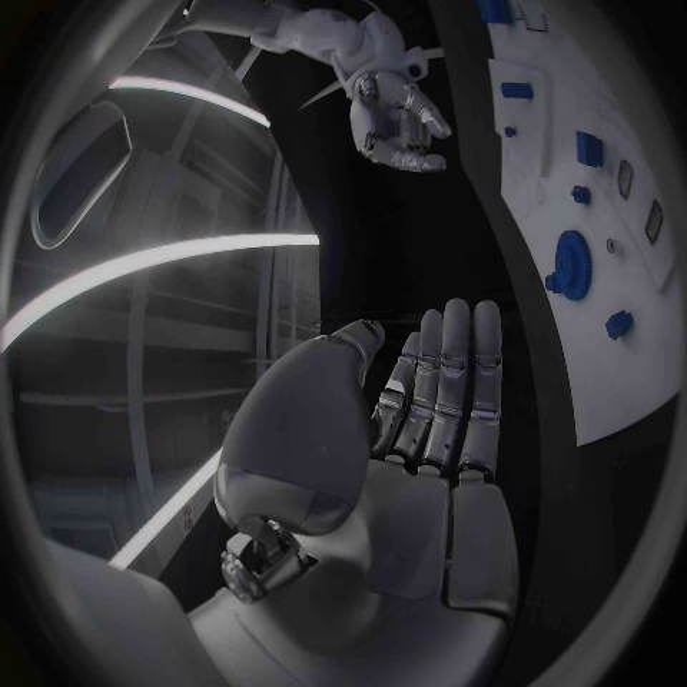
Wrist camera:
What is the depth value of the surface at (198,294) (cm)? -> about 180.8 centimeters
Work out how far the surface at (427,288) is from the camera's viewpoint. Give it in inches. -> about 46.5 inches
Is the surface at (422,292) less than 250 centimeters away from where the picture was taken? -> yes
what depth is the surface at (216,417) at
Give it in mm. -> about 2091 millimeters
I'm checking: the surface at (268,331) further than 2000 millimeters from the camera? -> yes
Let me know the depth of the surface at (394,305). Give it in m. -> about 1.305 meters
